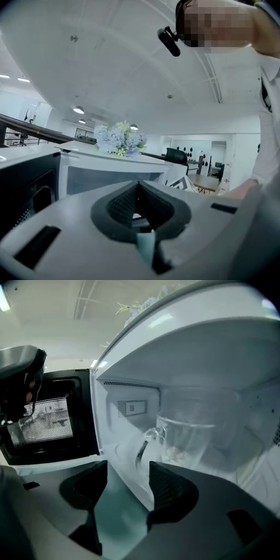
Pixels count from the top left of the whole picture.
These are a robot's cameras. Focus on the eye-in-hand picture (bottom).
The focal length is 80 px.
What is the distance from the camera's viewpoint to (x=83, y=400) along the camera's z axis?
0.17 metres

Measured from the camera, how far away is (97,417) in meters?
0.20

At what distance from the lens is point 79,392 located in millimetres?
158

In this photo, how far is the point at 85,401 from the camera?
0.17 m

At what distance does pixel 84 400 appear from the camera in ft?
0.56

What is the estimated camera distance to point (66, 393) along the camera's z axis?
0.14 meters

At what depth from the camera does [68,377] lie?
5.12 inches

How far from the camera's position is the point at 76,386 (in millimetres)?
149

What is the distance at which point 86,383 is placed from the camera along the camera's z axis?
15.7 centimetres
